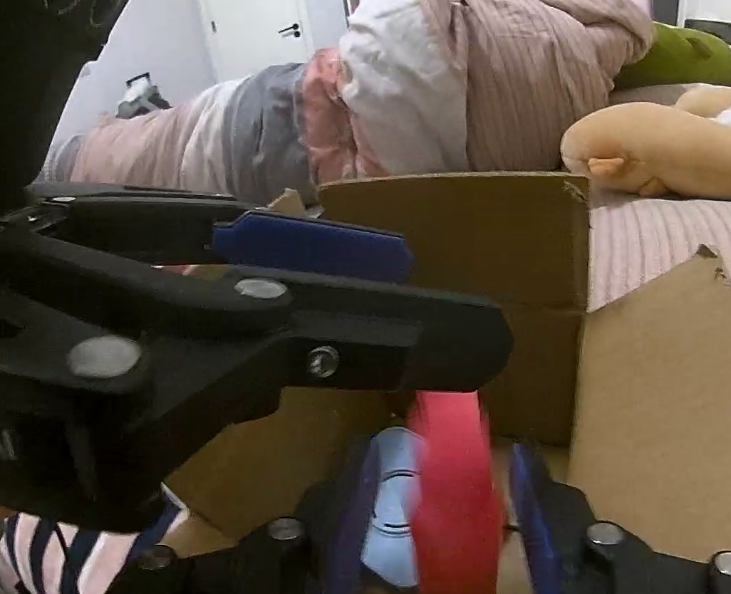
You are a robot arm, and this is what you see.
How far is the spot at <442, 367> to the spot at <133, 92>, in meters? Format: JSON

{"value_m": 2.913}

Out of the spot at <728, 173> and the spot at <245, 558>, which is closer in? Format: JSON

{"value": "spot at <245, 558>"}

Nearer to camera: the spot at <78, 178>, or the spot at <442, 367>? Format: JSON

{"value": "spot at <442, 367>"}

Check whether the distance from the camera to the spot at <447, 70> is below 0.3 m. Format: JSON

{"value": false}

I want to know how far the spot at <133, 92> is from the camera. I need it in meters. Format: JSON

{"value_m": 2.231}

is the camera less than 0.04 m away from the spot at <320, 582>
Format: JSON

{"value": false}

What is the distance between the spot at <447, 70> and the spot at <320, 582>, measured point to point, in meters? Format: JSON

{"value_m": 0.561}

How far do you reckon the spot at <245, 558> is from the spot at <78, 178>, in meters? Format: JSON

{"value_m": 0.945}

